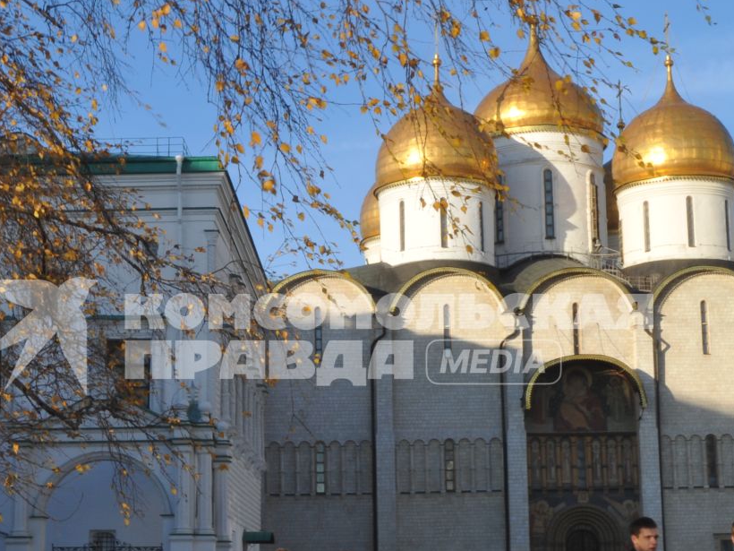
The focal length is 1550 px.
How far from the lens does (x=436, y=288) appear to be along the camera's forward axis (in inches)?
1968

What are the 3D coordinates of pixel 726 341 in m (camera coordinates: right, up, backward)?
(11.48, -2.13, -49.85)

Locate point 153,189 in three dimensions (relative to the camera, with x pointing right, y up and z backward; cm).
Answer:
(-457, 183, -3299)

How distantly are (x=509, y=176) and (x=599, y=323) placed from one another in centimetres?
803

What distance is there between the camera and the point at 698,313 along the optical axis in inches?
1968

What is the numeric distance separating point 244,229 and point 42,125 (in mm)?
30987

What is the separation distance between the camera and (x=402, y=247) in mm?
53853

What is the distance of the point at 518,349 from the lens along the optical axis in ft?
162

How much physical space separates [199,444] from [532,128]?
41.1 meters

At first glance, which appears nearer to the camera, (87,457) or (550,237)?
(87,457)

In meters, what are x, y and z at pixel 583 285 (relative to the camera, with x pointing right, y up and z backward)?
(6.90, -0.33, -49.69)

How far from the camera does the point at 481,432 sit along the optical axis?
161ft

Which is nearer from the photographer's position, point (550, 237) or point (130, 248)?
point (130, 248)

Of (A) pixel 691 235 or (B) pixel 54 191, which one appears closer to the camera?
(B) pixel 54 191

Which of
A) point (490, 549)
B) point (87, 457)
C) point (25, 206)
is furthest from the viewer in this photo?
point (490, 549)

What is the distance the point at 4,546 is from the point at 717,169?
3174 centimetres

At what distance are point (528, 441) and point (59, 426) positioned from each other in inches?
1502

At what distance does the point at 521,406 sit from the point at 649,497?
4881 millimetres

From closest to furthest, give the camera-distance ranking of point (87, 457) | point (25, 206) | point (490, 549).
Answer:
point (25, 206) < point (87, 457) < point (490, 549)

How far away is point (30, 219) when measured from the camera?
8.68 m

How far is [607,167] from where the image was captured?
188 ft

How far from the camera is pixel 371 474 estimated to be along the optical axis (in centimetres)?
4876

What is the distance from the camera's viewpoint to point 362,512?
159ft
